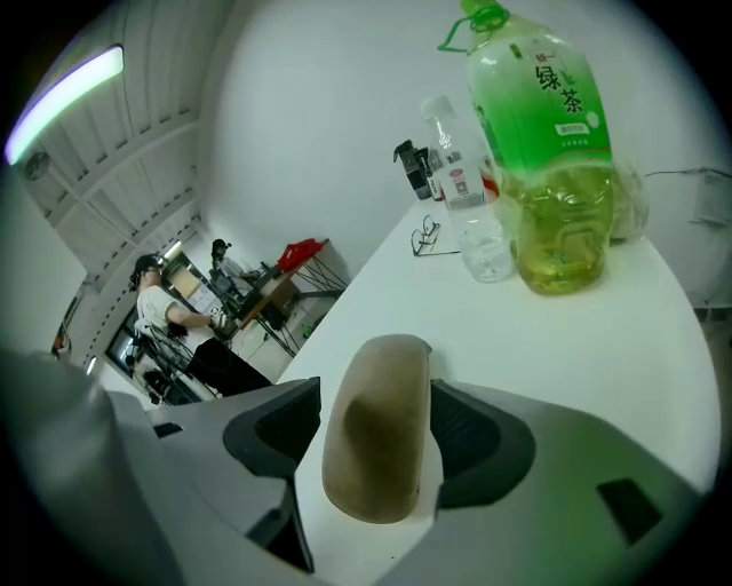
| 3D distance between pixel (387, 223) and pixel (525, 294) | 103 centimeters |
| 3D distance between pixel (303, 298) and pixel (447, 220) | 280 centimeters |
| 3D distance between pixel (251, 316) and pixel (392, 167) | 127 centimeters |
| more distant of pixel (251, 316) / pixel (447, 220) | Pixel (251, 316) |
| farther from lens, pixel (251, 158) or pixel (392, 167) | Pixel (251, 158) |
